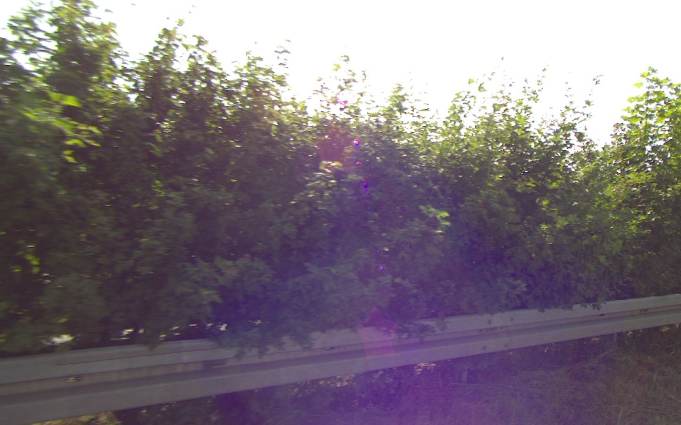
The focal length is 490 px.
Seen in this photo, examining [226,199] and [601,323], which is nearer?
[226,199]

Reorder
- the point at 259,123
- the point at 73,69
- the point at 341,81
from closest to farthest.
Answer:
the point at 73,69
the point at 259,123
the point at 341,81

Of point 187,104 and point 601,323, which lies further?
point 601,323

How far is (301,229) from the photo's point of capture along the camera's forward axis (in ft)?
9.55

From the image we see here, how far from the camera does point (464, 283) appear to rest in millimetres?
3320

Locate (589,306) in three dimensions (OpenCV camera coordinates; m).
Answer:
(1.87, 0.68, 3.53)

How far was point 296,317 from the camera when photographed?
2.59 meters

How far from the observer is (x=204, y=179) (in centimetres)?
269

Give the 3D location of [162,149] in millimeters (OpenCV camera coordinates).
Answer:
(-927, -315, 2635)

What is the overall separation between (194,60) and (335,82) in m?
0.95

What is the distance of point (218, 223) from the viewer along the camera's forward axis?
2.70 meters

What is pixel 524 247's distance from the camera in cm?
343

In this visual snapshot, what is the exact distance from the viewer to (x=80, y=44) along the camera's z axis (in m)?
2.40

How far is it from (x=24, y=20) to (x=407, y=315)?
8.01ft

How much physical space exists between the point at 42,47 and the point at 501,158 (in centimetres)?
297

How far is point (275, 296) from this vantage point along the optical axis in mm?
2579

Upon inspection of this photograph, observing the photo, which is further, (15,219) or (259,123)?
(259,123)

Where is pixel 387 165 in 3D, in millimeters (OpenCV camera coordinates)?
(305, -290, 3130)

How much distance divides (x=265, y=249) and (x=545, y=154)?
2.45 meters

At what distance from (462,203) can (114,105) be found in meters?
2.09

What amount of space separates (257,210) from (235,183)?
9.7 inches

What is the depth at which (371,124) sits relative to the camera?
10.7 feet

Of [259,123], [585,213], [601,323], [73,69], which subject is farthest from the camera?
[601,323]
